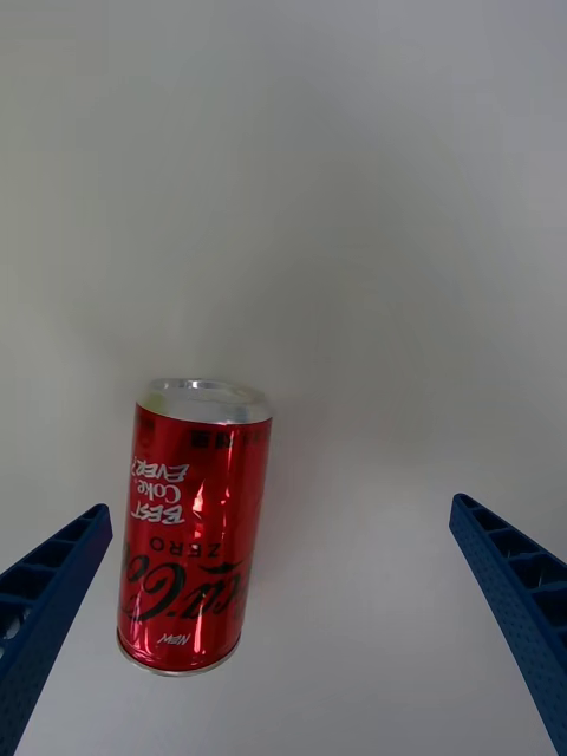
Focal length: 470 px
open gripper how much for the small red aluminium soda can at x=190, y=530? 4.9 cm
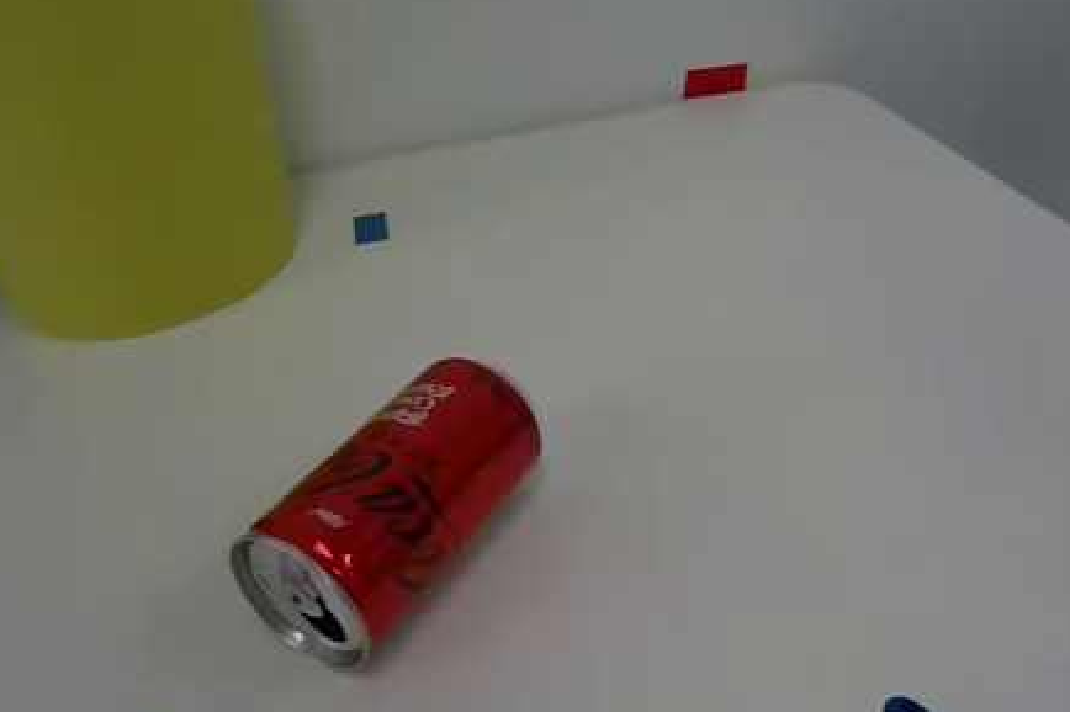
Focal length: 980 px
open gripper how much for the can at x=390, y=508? 5.0 cm
